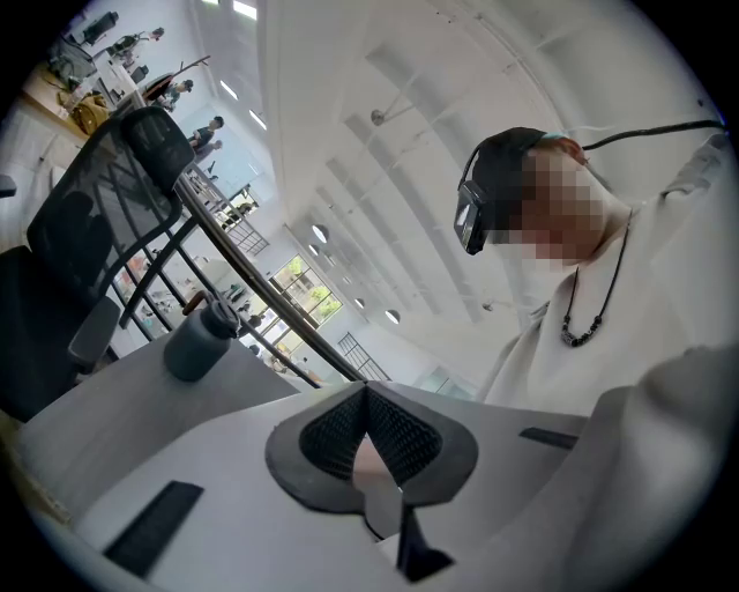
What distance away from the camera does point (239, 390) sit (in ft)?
1.458

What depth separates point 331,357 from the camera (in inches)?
34.69

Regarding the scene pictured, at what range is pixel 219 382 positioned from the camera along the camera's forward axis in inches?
15.54

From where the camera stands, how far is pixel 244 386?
1.567 ft

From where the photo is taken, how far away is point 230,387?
0.417 metres

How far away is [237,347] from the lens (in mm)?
597
